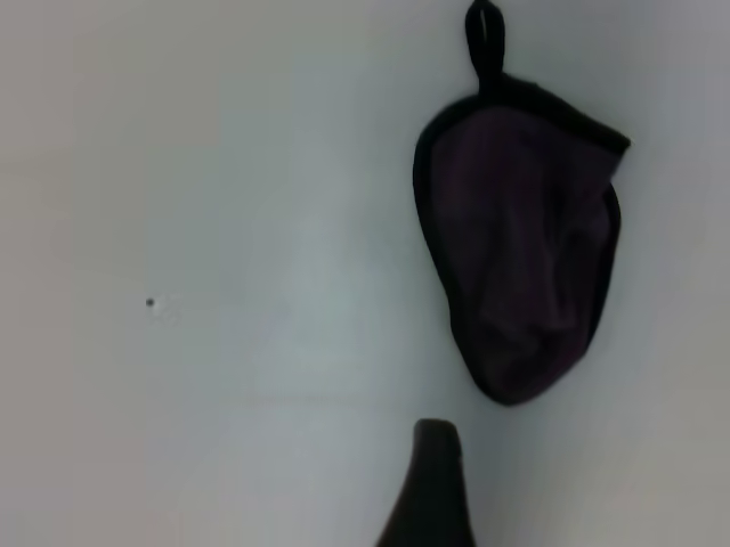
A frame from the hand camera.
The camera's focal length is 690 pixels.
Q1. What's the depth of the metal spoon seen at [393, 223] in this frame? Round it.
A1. Not visible.

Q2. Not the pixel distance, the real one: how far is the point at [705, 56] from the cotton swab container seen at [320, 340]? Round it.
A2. Not in frame.

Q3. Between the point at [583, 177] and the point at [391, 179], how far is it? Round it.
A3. About 4 inches.

